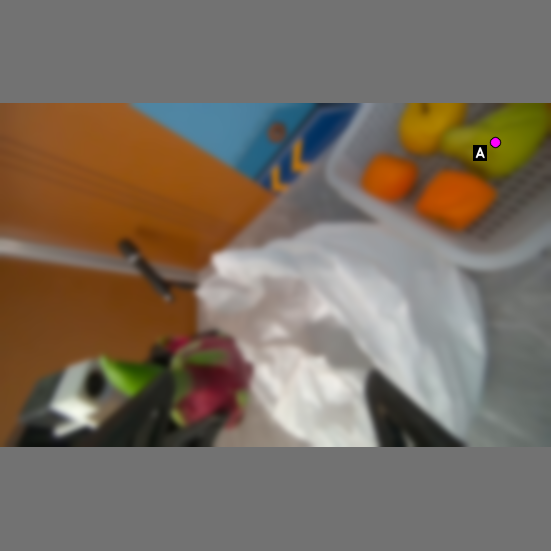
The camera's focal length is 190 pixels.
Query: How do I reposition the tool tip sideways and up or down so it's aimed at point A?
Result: 9.7 inches right and 4.3 inches up
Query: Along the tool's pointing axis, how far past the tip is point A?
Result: 7.1 inches
